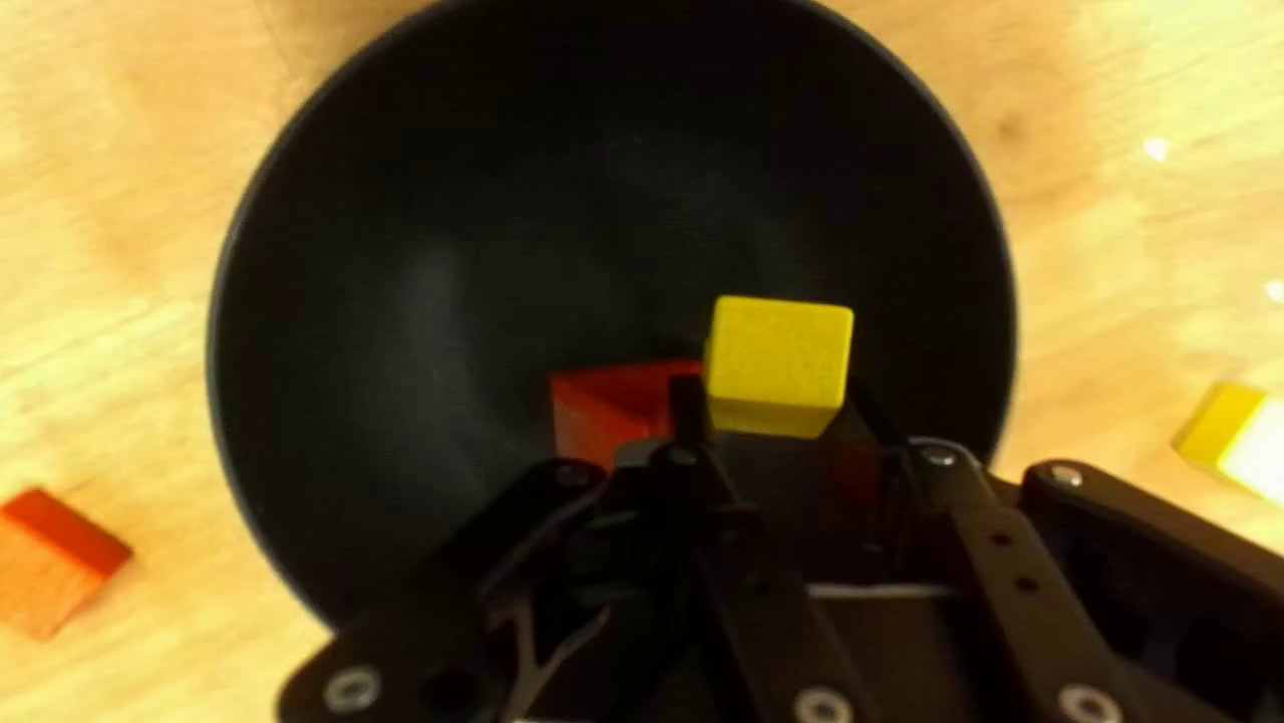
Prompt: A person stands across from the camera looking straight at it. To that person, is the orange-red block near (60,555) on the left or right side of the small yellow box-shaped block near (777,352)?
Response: Right

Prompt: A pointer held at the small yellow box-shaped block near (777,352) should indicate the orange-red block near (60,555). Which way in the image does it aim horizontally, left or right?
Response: Left

